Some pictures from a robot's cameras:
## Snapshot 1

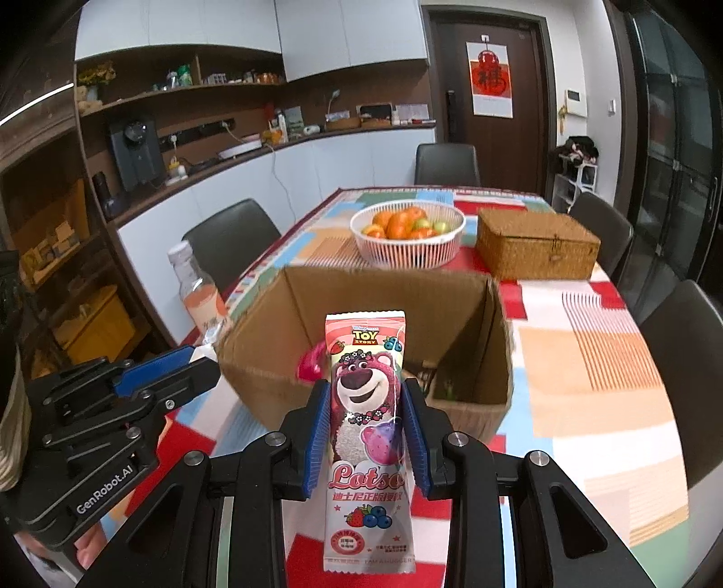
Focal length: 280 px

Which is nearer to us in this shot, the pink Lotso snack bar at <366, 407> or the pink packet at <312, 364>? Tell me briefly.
The pink Lotso snack bar, it seems.
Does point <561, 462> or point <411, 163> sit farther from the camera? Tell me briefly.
Point <411, 163>, I'd say.
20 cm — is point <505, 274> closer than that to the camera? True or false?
false
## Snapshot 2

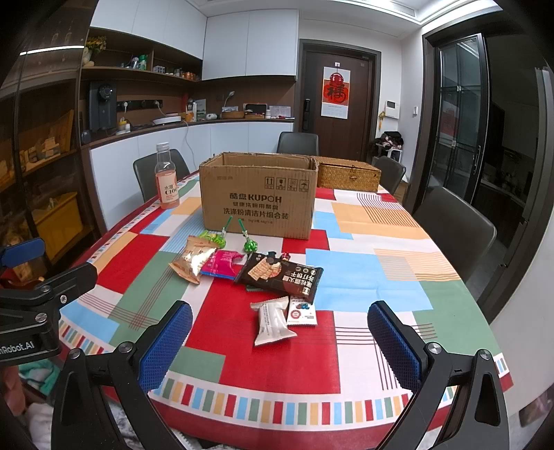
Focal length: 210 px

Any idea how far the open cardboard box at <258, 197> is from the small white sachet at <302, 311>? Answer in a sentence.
It's about 22.6 cm.
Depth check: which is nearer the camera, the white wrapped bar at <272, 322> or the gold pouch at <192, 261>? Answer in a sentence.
Pretty sure it's the white wrapped bar.
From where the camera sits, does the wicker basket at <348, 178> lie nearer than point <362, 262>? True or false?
false
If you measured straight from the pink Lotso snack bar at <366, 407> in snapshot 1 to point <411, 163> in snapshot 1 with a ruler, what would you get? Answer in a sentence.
It's about 191.8 cm.
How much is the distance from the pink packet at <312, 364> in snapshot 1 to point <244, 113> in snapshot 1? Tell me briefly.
208.0 cm or so.
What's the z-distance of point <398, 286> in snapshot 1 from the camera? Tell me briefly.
27.9 cm.
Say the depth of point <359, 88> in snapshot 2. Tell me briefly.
198.2 cm.
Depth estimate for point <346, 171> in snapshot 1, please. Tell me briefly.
Estimated at 183.4 cm.
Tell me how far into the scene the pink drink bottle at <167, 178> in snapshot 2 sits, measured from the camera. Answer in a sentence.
It's about 51.3 cm away.
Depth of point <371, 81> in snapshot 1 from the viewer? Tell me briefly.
Somewhere near 154.6 cm.
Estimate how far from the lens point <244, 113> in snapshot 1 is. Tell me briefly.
About 150.3 cm.
